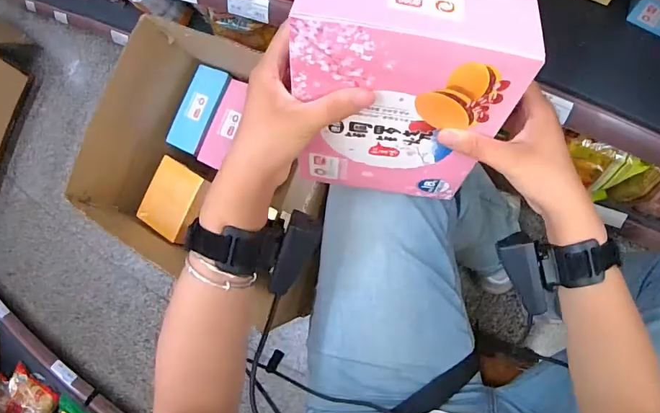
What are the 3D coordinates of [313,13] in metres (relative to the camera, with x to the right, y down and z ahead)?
(-0.014, -0.109, 0.240)

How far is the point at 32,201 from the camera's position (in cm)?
108.5

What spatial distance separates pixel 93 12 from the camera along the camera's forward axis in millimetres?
1095

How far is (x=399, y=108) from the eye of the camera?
1.017ft

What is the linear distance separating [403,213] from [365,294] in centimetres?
9.6

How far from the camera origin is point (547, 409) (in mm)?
453

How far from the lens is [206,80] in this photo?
79.6cm

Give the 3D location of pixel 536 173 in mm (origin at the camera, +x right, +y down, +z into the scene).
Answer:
(155, -24, 309)

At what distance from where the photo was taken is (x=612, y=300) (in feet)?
0.974

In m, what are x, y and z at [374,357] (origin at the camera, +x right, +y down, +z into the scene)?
(0.044, 0.168, 0.474)

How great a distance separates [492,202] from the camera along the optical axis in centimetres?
67.2

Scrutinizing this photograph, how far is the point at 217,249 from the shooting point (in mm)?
330

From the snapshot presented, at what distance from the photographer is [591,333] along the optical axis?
30.3cm
